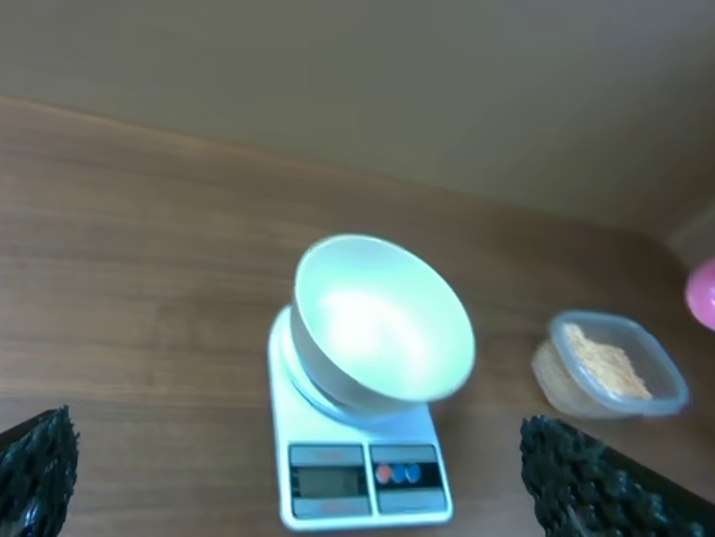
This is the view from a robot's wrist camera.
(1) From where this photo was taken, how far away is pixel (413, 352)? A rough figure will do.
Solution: 0.47 m
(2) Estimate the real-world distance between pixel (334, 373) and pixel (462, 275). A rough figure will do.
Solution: 0.35 m
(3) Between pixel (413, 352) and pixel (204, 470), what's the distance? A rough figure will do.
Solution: 0.21 m
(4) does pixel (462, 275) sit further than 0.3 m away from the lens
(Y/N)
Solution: Y
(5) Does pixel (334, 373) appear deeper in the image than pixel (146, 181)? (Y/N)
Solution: N
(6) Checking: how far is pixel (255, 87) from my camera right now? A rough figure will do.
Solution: 0.59 m
